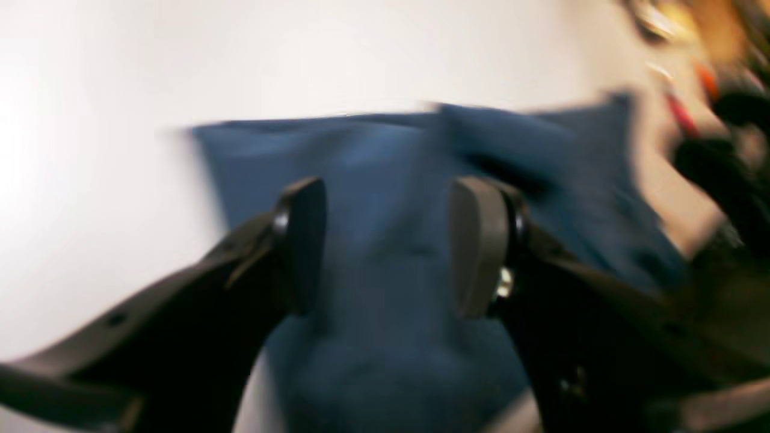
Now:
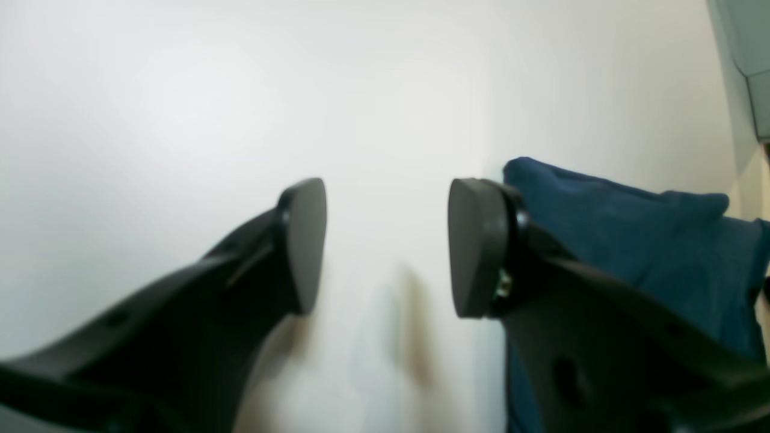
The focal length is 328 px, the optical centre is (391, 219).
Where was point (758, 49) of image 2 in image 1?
out of view
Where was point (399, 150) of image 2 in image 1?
[15, 184]
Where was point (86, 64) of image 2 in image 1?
out of view
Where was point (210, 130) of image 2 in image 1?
out of view
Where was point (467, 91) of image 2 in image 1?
[129, 58]
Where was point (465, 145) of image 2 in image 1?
[148, 136]
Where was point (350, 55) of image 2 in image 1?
out of view
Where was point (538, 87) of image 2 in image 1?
[262, 18]
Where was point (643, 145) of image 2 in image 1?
[452, 47]
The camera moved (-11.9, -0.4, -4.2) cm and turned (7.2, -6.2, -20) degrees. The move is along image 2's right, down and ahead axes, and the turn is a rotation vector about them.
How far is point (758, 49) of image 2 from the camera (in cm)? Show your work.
Match in image 1: out of view, so can't triangulate
Depth ≈ 44.9 cm
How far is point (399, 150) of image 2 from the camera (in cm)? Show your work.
Match in image 1: (15, 184)
Lens distortion: too large to triangulate
Depth ≈ 17.6 cm
